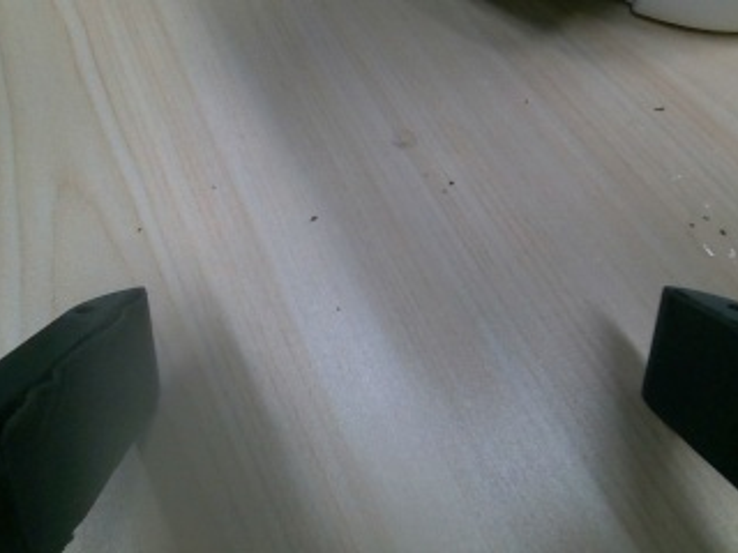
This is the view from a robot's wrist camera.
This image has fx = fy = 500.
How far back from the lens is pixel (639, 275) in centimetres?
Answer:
10.9
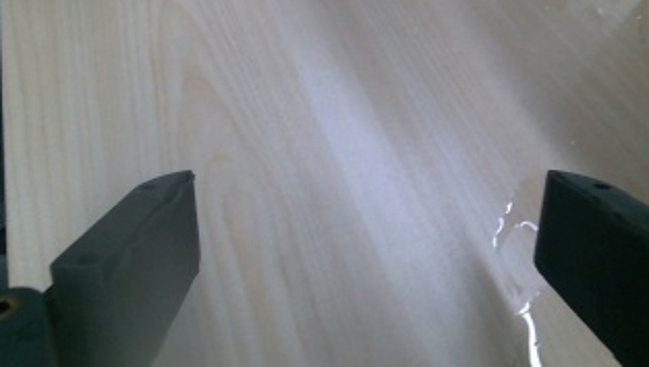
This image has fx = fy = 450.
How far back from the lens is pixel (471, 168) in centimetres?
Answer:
14.2
